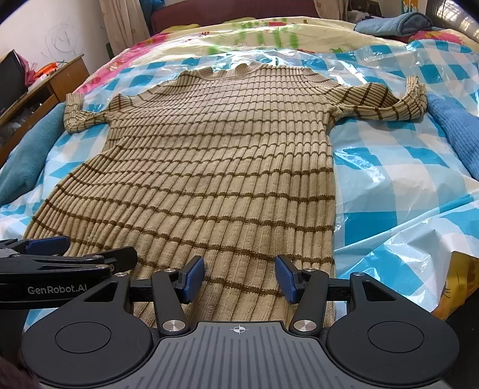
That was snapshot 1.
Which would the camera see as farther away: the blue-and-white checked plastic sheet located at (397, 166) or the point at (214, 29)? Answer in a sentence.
Of the blue-and-white checked plastic sheet located at (397, 166) and the point at (214, 29), the one sitting further away is the point at (214, 29).

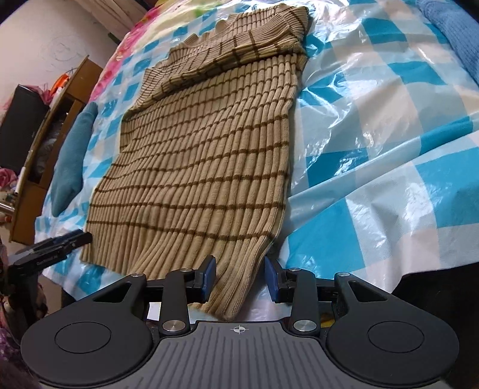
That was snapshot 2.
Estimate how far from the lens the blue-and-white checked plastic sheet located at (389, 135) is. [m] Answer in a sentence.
From the lens, the blue-and-white checked plastic sheet located at (389, 135) is about 0.151 m away.

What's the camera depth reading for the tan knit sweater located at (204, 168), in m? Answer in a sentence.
The tan knit sweater located at (204, 168) lies at roughly 0.242 m from the camera.

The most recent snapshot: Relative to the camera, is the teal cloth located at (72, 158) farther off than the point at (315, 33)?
yes

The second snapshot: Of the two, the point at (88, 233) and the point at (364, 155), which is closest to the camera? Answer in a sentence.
Of the point at (88, 233) and the point at (364, 155), the camera is closer to the point at (364, 155).

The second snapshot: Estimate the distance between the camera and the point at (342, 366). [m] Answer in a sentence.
The distance from the camera to the point at (342, 366) is 0.039 m.

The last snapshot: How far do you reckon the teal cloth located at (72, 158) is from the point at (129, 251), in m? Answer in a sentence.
Measured point to point, the teal cloth located at (72, 158) and the point at (129, 251) are 0.427 m apart.

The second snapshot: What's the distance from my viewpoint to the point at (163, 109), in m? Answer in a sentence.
Measured from the camera, the point at (163, 109) is 0.352 m away.

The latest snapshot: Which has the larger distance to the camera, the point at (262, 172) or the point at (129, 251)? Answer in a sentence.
For the point at (262, 172) versus the point at (129, 251), the deeper object is the point at (129, 251).

